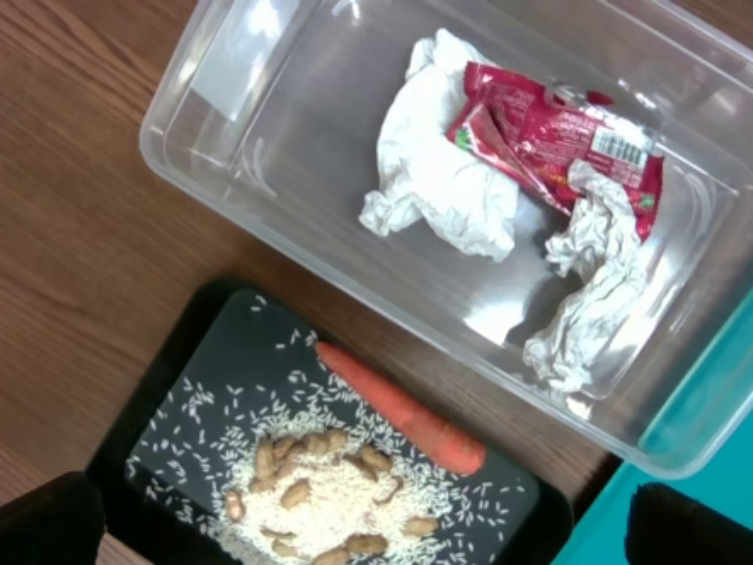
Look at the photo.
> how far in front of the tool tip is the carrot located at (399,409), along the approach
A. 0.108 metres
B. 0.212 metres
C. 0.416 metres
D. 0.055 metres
B
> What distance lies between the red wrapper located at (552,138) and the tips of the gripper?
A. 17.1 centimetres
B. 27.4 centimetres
B
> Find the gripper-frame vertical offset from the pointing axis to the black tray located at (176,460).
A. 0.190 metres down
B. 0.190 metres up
A
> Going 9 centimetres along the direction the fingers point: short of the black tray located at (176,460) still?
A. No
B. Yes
B
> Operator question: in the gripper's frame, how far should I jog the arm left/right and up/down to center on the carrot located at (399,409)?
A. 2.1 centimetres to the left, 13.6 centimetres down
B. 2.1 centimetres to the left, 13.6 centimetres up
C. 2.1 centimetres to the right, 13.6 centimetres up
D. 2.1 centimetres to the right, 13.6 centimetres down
D
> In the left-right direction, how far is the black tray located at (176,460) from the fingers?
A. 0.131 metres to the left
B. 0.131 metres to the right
A
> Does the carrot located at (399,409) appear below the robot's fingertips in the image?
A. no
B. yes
A
